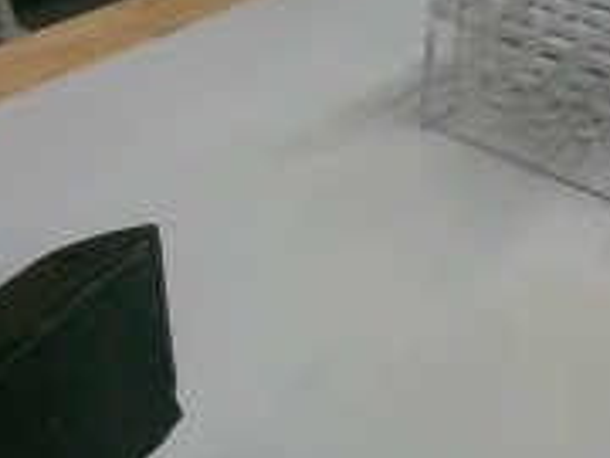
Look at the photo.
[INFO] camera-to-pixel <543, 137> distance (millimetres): 363
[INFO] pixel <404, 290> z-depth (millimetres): 304
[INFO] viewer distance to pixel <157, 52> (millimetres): 473
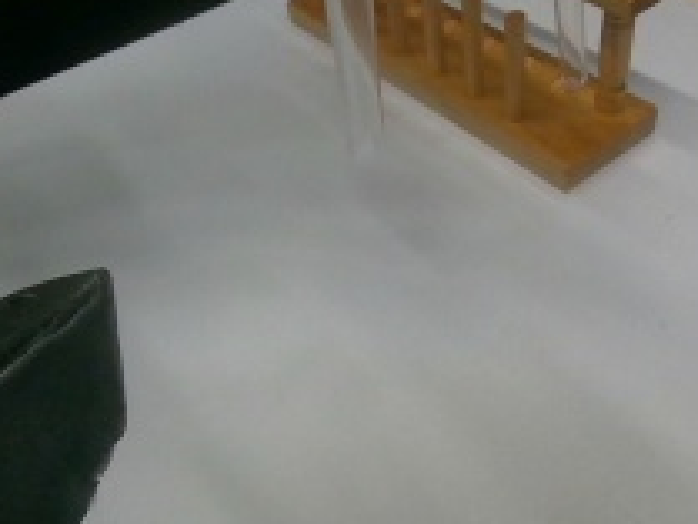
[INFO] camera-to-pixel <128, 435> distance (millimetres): 283
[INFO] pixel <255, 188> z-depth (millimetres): 372
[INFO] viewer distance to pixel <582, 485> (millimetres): 242
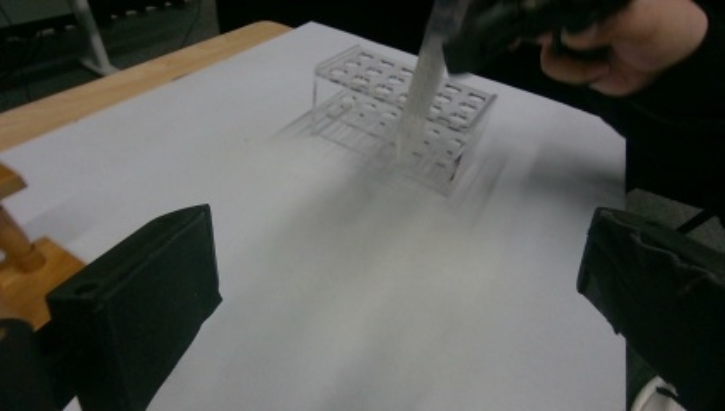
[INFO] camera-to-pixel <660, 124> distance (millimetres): 292
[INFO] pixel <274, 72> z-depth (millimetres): 476
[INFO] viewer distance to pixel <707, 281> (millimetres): 57
